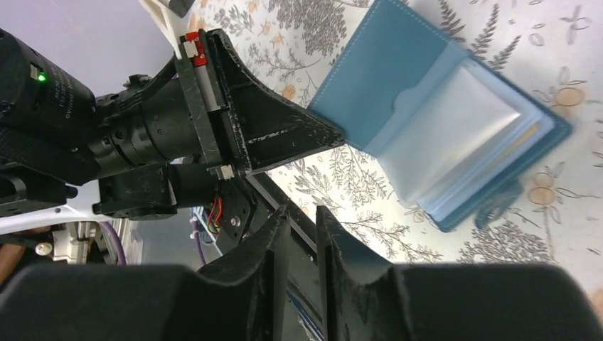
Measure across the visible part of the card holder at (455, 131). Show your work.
Actual size ≈ 14.0 cm
Edges: (340, 57), (510, 180)
Apparent size = √((510 − 340)² + (180 − 57)²) = 210 px
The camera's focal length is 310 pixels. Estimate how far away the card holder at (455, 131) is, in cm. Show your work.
Depth = focal length × actual size / apparent size = 310 × 14.0 / 210 = 20.7 cm
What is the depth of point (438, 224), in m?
0.228
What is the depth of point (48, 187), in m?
0.212
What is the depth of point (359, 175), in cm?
28.5
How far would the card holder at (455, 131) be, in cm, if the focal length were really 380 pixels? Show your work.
Depth = focal length × actual size / apparent size = 380 × 14.0 / 210 = 25.3 cm
